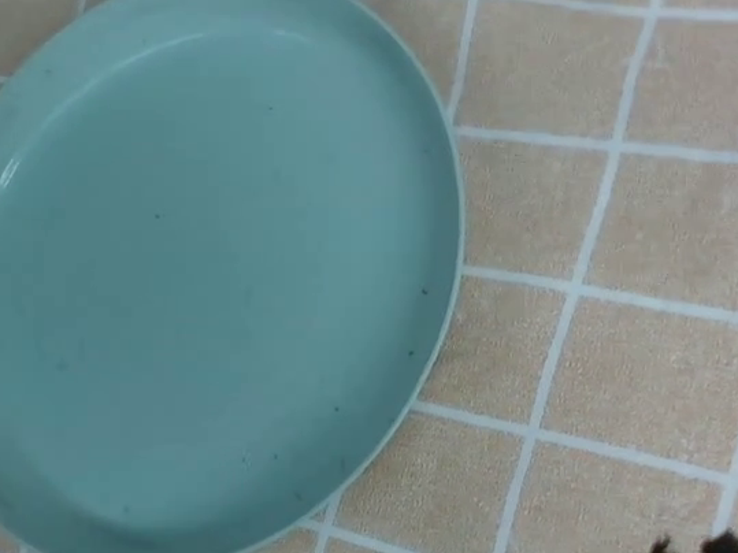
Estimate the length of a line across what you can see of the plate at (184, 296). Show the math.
Real size ≈ 18.8 cm
Opposite edges: (9, 530), (368, 12)
Apparent size = √((368 - 9)² + (530 - 12)²) = 630 px
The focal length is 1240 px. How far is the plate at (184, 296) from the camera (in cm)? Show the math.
Distance = focal length · real size / apparent size = 1240 · 18.8 / 630 = 37.0 cm
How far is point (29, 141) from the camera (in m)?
0.424
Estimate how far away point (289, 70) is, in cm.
38.2
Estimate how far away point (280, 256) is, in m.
0.371
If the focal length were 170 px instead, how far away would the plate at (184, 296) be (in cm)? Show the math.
Distance = focal length · real size / apparent size = 170 · 18.8 / 630 = 5.1 cm
